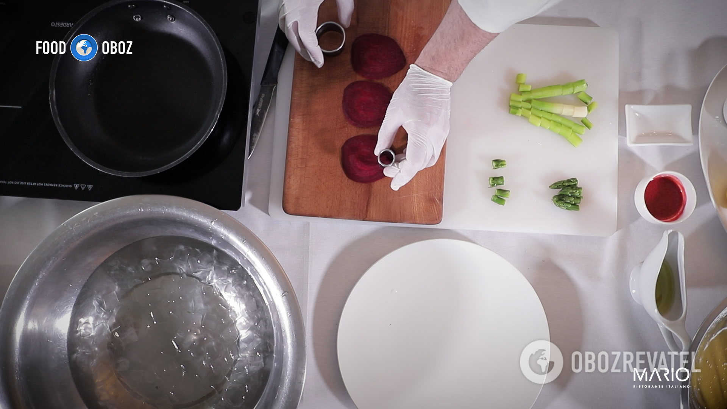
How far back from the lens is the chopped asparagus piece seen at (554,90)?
77.5 centimetres
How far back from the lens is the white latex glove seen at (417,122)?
72.0 centimetres
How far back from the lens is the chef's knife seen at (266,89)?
77.3 centimetres
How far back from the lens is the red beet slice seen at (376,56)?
76.1 centimetres
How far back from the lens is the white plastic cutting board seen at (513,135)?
78.2 centimetres
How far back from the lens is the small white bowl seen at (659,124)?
79.4 centimetres
